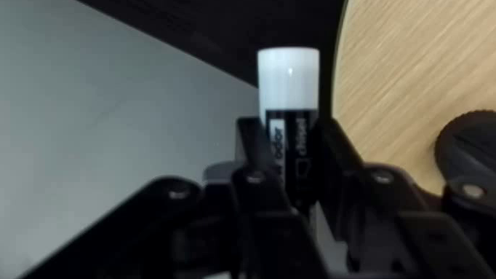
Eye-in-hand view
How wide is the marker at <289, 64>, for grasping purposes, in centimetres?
About 1.6 cm
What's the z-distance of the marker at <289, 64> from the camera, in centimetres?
About 16.3 cm
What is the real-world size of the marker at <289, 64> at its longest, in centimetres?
About 4.2 cm
